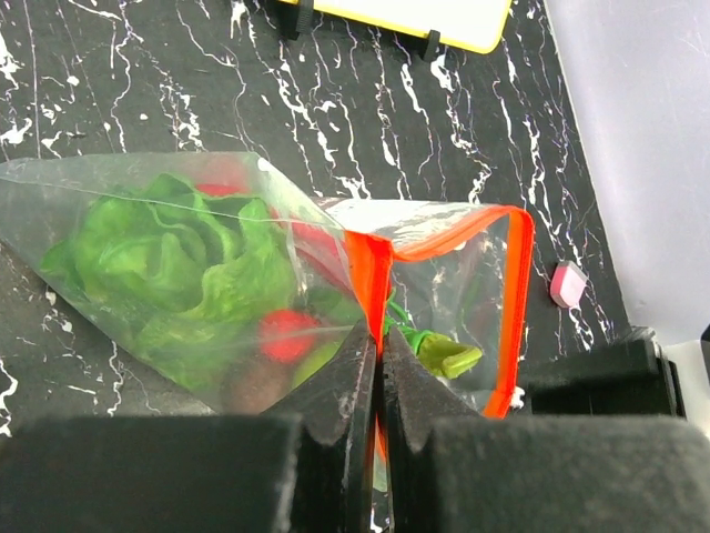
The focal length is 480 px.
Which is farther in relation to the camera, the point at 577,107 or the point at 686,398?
the point at 577,107

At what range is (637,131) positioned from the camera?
2.101 feet

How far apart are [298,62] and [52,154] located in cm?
21.7

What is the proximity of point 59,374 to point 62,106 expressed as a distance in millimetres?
185

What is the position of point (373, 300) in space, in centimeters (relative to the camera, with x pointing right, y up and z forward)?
(0.5, -0.8, 12.0)

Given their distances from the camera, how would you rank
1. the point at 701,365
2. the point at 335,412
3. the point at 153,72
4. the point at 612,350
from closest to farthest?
the point at 335,412, the point at 701,365, the point at 612,350, the point at 153,72

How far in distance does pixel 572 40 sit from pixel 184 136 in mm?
573

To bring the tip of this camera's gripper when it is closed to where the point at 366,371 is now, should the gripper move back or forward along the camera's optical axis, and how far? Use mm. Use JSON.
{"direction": "back", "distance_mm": 43}

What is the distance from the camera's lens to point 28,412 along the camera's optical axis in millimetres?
321

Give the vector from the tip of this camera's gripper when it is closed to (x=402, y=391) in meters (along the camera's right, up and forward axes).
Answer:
(0.001, -0.003, -0.061)

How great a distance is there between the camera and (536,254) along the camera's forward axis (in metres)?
0.600

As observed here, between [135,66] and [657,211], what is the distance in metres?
0.658

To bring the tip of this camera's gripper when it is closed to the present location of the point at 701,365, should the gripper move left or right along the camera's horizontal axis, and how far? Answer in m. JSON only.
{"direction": "right", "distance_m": 0.189}

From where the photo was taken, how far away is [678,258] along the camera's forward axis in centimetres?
64.4

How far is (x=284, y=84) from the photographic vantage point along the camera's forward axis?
43.4 cm

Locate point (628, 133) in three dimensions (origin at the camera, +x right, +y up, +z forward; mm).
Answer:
(386, 187, 651)

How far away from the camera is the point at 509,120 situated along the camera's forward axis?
0.592 m

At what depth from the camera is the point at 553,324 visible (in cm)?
60.7

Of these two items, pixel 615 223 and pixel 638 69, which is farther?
pixel 615 223

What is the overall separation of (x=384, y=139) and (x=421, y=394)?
1.410ft

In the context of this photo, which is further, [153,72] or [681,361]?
[153,72]

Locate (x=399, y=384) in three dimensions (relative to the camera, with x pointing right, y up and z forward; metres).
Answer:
(0.009, -0.023, 0.092)

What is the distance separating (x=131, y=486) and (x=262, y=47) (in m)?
0.450

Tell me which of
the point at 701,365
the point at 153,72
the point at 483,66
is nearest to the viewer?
the point at 701,365

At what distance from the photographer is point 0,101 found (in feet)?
1.074

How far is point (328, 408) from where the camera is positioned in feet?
0.264

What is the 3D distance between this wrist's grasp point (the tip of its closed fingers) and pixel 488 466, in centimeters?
11.7
